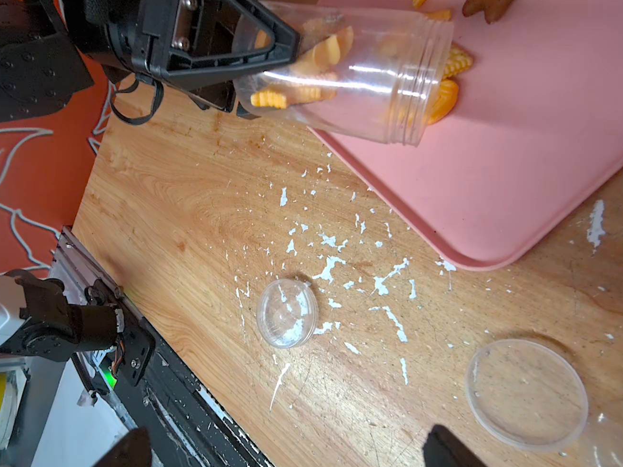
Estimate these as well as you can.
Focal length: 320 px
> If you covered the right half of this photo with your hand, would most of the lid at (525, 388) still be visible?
no
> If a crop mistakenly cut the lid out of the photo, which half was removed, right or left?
right
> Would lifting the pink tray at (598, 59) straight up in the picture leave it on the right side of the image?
yes
